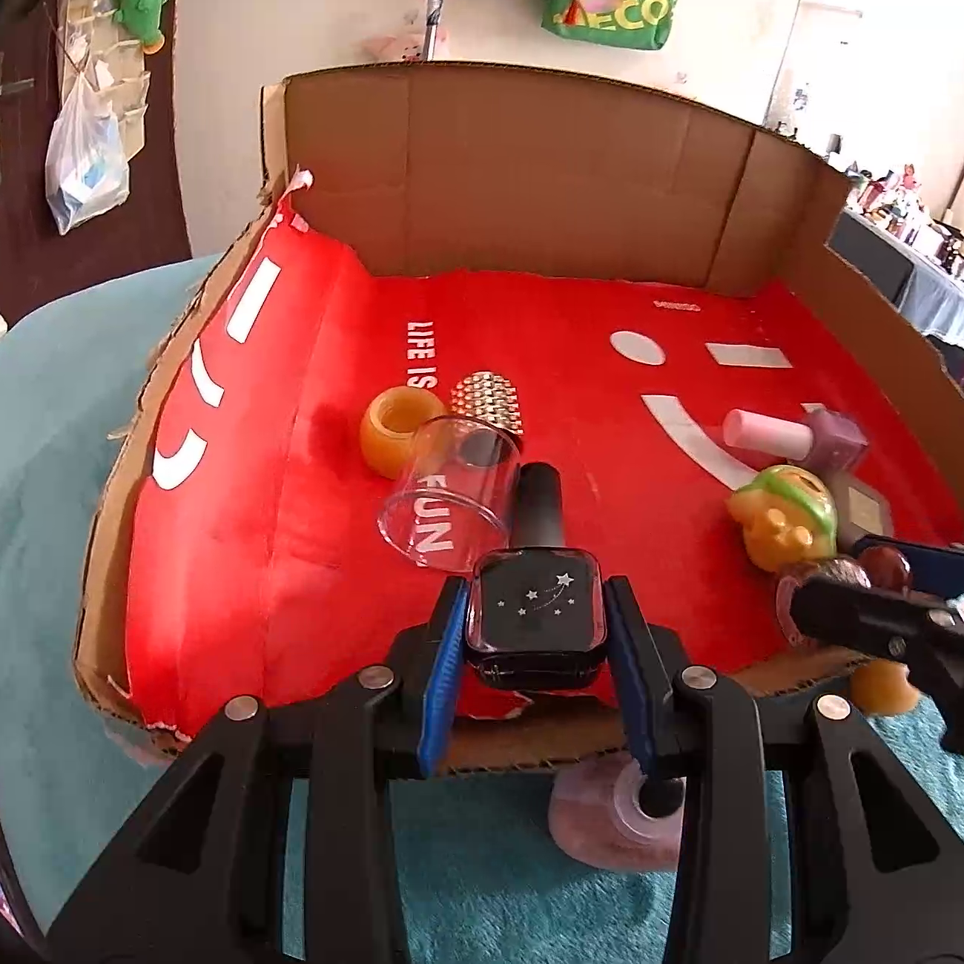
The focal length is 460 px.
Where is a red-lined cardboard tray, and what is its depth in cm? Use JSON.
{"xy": [538, 186], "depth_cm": 23.3}
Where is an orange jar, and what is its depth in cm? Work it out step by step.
Position in the image: (397, 429)
Edge pixels: (366, 464), (422, 389)
Span in pixels = √((422 − 366)² + (464 − 389)²) = 94 px
Real span ≈ 3.5 cm
Distance = focal length × real span ÷ span in pixels = 460 × 3.5 ÷ 94 = 17.1 cm
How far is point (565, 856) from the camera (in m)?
0.097
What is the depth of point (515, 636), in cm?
10.0
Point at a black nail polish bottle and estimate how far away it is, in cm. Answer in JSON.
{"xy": [535, 616], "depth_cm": 10.4}
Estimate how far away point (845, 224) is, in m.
0.952
